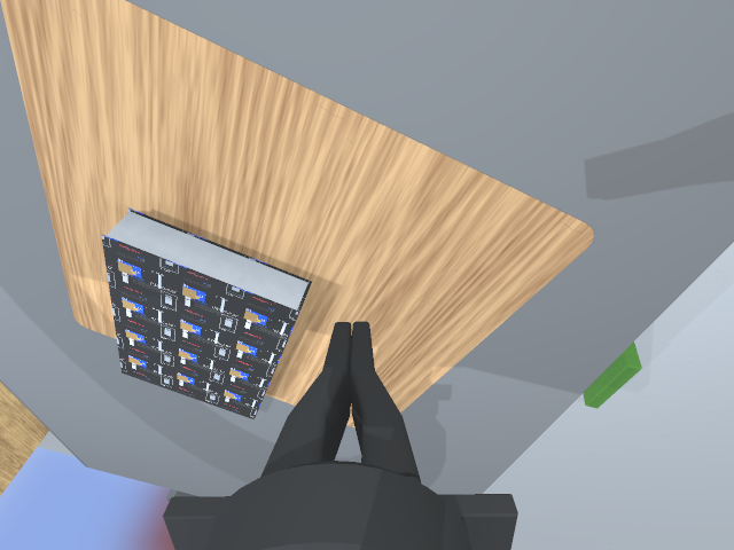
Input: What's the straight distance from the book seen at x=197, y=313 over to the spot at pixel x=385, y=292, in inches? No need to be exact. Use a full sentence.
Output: The actual distance between the book seen at x=197, y=313 and the spot at pixel x=385, y=292 is close to 6 in.
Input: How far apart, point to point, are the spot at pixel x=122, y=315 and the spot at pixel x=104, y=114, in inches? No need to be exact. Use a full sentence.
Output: From the spot at pixel x=122, y=315 to the spot at pixel x=104, y=114 it is 7 in.
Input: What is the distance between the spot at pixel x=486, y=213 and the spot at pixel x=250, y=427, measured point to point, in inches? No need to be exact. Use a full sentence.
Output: Going straight from the spot at pixel x=486, y=213 to the spot at pixel x=250, y=427 covers 18 in.
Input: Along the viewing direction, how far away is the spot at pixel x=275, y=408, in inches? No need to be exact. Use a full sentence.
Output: Measured from the camera, the spot at pixel x=275, y=408 is 21 in away.
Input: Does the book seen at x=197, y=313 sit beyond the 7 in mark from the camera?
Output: yes
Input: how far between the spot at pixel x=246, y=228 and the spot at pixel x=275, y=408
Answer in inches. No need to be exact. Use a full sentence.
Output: Measured in 3D, the distance from the spot at pixel x=246, y=228 to the spot at pixel x=275, y=408 is 11 in.
